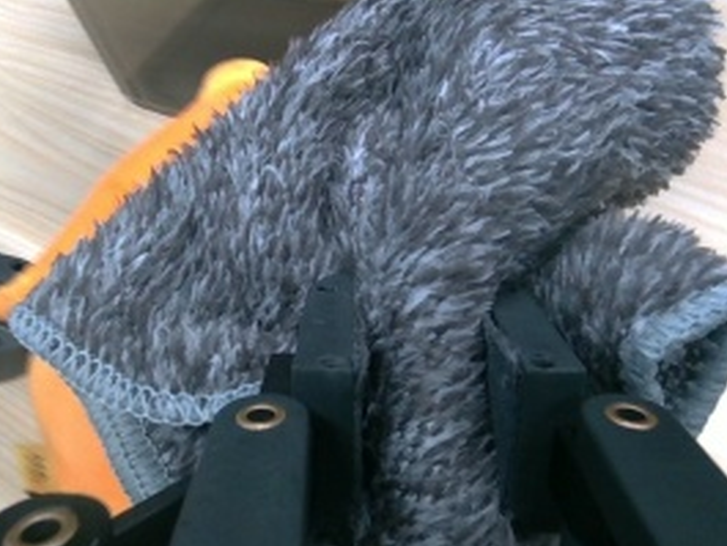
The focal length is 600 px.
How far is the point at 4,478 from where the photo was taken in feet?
0.66

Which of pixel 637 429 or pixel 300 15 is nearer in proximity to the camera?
pixel 637 429

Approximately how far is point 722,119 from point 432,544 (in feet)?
0.95

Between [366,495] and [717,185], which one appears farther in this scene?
[717,185]

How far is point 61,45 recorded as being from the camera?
1.134ft

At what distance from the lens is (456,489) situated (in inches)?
3.21

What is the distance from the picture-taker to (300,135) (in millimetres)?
100

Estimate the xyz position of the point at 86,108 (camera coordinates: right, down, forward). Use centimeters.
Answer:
(-14.5, -8.6, 31.2)

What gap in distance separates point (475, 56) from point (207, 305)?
0.06 m

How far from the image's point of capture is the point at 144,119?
30.6 centimetres

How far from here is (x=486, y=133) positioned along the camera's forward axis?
9.1 cm

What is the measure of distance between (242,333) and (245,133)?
0.04m

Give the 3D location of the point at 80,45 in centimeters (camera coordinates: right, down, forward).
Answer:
(-16.4, -13.2, 34.5)

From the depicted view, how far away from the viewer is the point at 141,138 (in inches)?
11.70

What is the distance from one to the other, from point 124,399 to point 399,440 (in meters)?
0.04

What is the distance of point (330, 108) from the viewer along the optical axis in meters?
0.10

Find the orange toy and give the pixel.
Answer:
(75, 215)
